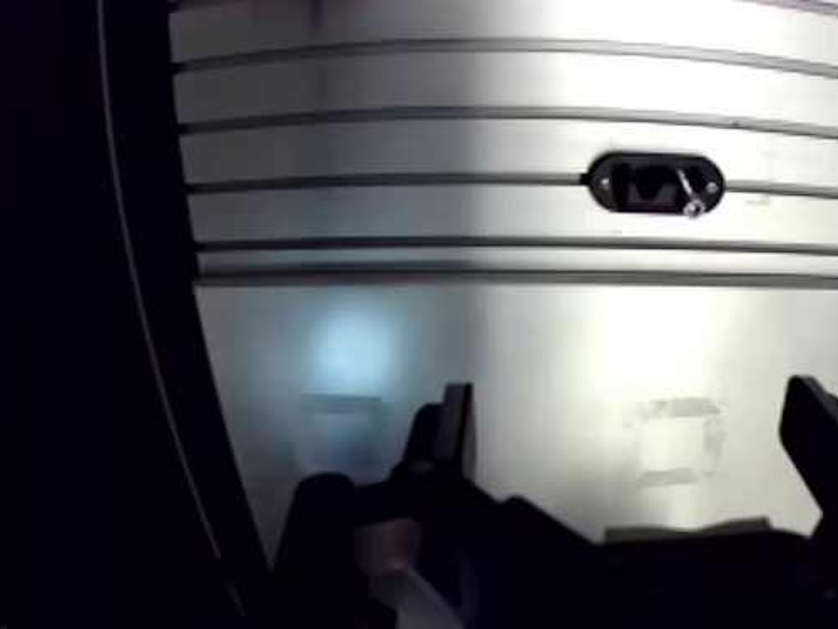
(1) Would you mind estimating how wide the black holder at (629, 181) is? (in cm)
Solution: 4.5
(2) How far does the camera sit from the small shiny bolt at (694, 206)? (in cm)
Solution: 46.1
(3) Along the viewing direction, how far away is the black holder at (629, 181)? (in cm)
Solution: 45.6
